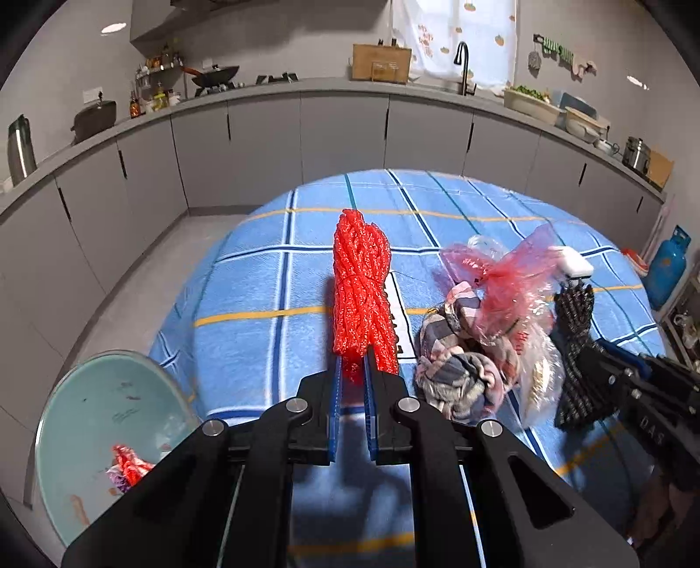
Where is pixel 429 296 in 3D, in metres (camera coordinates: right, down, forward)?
(0.067, 0.008, 0.225)

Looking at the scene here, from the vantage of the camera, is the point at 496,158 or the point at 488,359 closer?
the point at 488,359

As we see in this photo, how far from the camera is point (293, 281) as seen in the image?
8.69 inches

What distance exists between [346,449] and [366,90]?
4.389 ft

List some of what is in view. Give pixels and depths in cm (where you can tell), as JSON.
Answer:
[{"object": "pale green trash bin", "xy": [105, 428]}, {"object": "blue checked tablecloth", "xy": [263, 280], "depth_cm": 22.0}, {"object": "blue gas cylinder", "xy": [667, 271]}, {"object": "checked cloth", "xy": [455, 376], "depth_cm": 13.6}]

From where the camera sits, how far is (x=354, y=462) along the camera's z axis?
11.9 cm

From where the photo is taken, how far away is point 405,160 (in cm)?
125.2

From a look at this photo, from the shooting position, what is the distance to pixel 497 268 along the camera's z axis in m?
0.167

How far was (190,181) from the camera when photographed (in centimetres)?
137.7

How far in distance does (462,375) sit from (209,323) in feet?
0.587

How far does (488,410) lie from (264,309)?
0.167m

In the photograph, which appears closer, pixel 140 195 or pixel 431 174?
pixel 431 174

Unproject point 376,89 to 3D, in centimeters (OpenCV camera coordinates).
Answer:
(12.2, -91.6, 100.4)

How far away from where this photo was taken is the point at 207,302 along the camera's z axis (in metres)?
0.205

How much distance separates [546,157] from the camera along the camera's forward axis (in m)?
1.094

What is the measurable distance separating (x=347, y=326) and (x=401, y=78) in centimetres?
179.0

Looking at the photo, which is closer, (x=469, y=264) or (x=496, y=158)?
(x=469, y=264)

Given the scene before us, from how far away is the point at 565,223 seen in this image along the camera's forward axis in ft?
1.138
